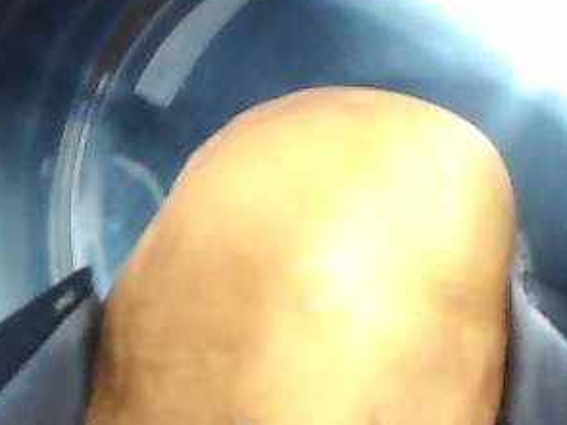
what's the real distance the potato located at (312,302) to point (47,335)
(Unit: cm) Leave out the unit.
3.3
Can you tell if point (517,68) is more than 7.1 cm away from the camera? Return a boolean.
True
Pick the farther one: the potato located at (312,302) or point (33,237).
point (33,237)
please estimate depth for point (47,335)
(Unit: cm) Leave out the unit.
11.1
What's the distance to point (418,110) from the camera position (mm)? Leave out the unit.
121
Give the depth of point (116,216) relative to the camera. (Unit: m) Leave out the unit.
0.179
